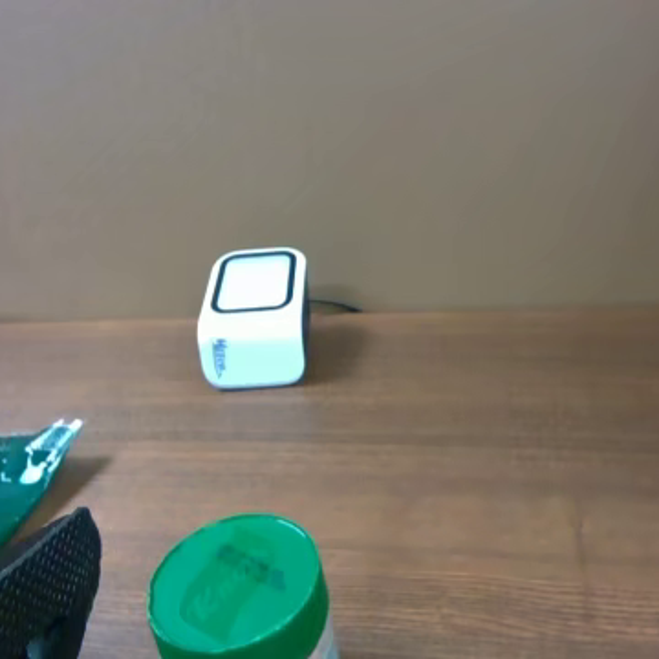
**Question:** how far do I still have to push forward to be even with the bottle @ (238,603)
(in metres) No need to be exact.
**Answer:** 0.08 m along the approach axis.

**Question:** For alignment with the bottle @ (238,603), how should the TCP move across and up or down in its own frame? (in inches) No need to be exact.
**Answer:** It's 2 in to the left and 4 in down.

